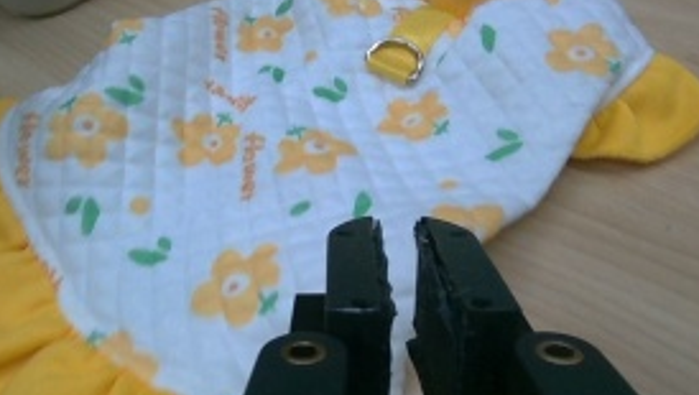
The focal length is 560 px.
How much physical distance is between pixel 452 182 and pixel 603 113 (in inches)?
2.57

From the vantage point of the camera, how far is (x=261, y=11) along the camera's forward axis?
10.89 inches

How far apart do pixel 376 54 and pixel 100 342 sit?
15.6cm

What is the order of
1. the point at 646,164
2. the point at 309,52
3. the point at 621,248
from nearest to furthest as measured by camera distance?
1. the point at 621,248
2. the point at 646,164
3. the point at 309,52

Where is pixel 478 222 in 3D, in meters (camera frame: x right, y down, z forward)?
(0.041, 0.008, 0.179)

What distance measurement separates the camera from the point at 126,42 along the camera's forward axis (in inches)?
9.67

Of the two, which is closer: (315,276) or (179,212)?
(315,276)

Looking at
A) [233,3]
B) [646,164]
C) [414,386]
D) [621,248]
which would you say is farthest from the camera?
[233,3]

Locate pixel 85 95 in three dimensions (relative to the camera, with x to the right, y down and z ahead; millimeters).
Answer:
(-105, -41, 223)

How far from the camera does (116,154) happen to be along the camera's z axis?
0.21m

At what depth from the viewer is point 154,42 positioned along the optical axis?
0.24 metres

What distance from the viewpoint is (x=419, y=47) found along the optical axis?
24.2 centimetres

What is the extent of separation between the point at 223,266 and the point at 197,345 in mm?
27

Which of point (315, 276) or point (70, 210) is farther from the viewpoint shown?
point (70, 210)

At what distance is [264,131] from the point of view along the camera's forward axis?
218 mm

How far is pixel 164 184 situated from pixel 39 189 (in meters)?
0.05

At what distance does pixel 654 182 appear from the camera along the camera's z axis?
0.20 metres

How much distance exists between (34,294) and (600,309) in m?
0.19

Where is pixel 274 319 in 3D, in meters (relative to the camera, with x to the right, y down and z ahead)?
(-0.022, 0.035, 0.157)

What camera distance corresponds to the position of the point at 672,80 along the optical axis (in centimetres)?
21.3

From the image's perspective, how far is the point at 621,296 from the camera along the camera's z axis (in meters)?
0.17

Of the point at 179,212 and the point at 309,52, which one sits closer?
the point at 179,212

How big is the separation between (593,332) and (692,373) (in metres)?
0.03
